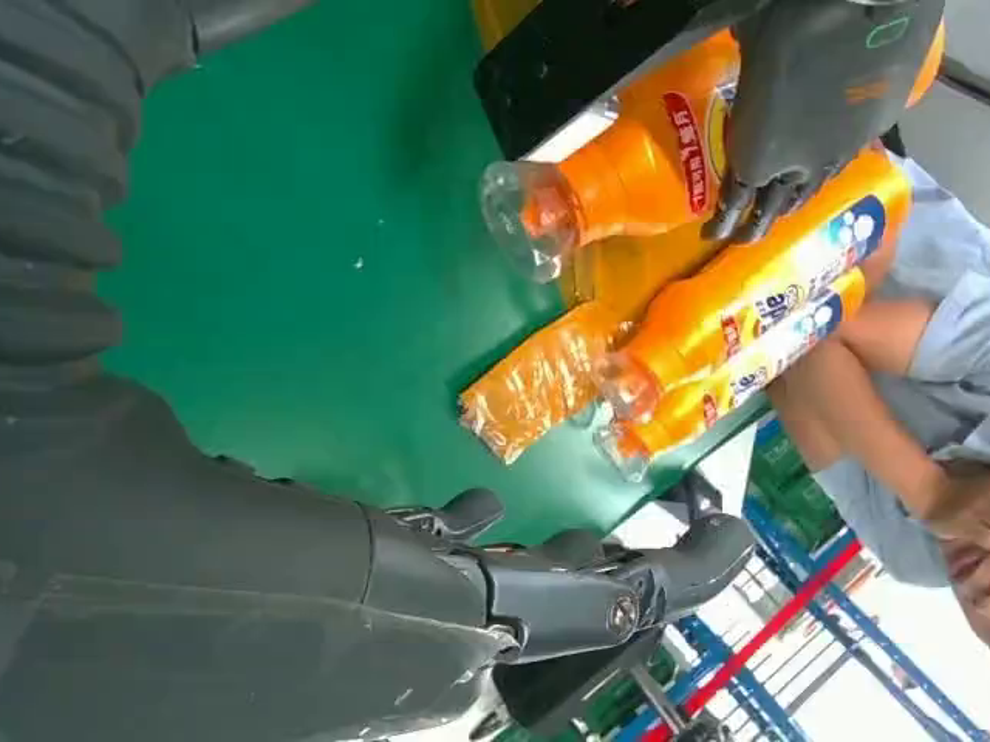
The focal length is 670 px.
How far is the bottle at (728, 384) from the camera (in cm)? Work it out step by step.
Actual span ≈ 27.3 cm
Opposite edges: (611, 459), (863, 299)
Span in pixels = √((863 − 611)² + (459 − 299)²) = 299 px
Distance = focal length × actual span / span in pixels = 670 × 27.3 / 299 = 61.2 cm
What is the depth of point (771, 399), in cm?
81.3
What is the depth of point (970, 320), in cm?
60.9
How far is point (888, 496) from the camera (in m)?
0.74
